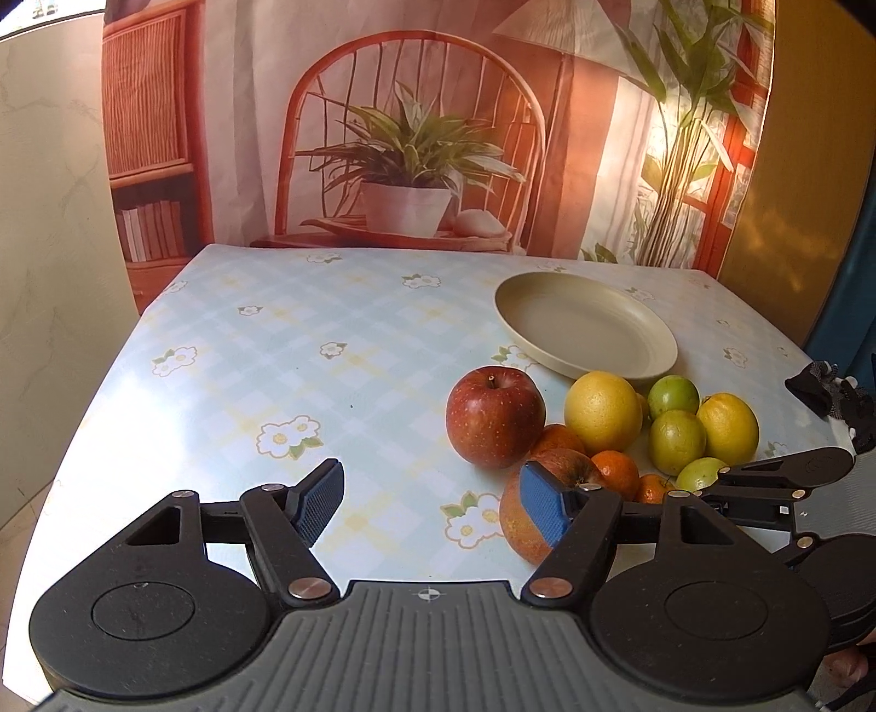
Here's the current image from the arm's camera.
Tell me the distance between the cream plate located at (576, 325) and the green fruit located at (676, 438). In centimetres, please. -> 19.1 cm
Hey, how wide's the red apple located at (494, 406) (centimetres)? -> 5.9 cm
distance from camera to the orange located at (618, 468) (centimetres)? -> 21.7 cm
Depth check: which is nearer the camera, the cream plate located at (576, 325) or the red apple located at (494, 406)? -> the red apple
